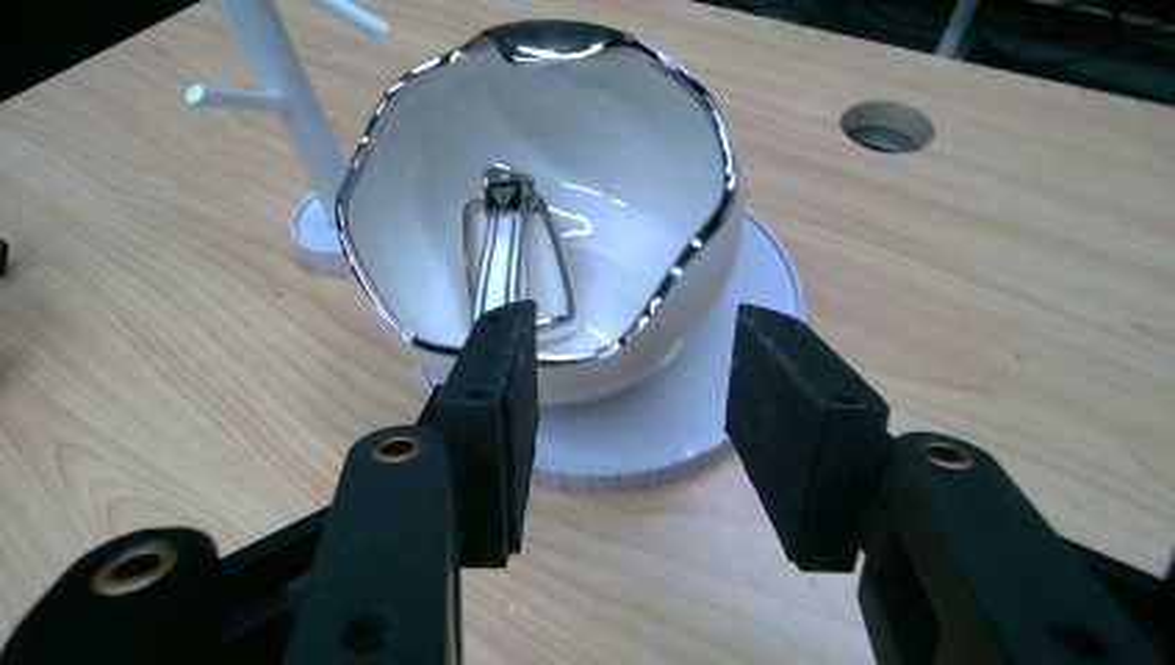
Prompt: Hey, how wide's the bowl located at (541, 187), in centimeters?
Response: 12.3 cm

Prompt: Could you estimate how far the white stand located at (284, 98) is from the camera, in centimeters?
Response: 24.6 cm

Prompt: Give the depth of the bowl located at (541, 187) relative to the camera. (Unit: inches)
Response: 10.1 in

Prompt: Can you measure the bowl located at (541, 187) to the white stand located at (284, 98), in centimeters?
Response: 11.1 cm

